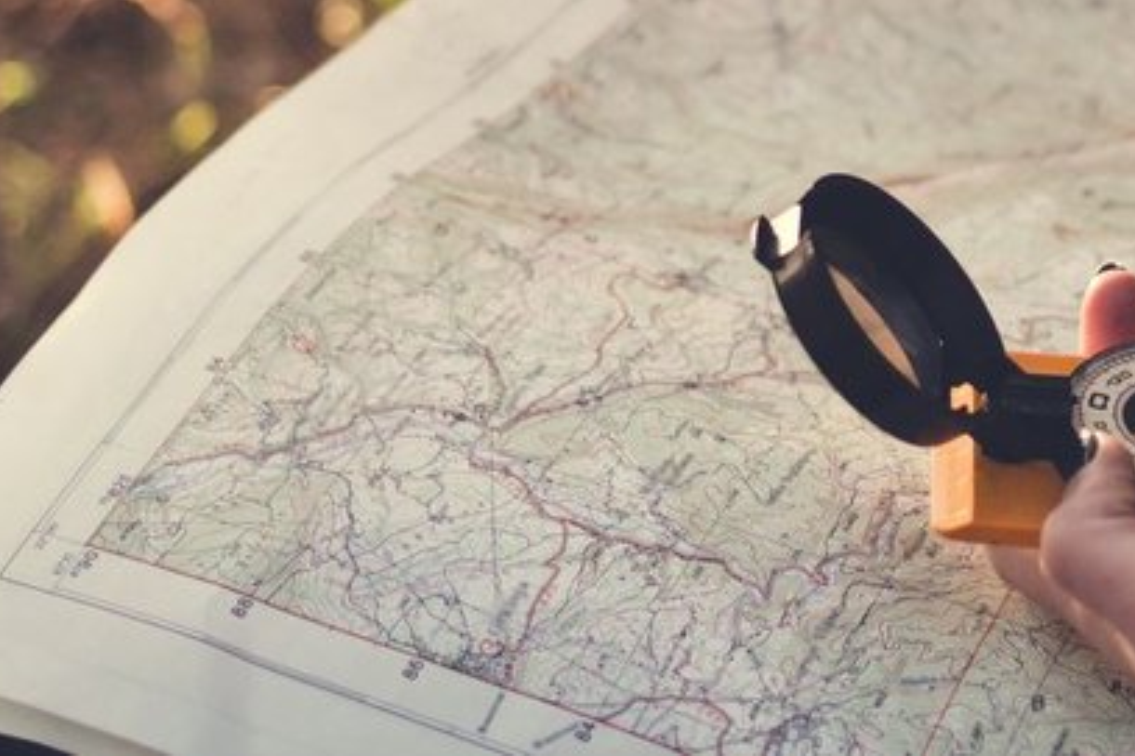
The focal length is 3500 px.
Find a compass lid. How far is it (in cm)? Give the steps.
Position in the image: (882, 308)
Edge pixels: (798, 205), (963, 431)
Apparent size = sqrt((963 - 798)**2 + (431 - 205)**2) = 280 px
True size ~ 5.5 cm
Distance from the camera = focal length * true size / apparent size = 3500 * 5.5 / 280 = 68.8 cm
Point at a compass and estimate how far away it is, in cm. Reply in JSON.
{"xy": [1033, 397], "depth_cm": 68.0}
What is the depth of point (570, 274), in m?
0.750
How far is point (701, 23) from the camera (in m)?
0.830
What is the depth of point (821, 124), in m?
0.813
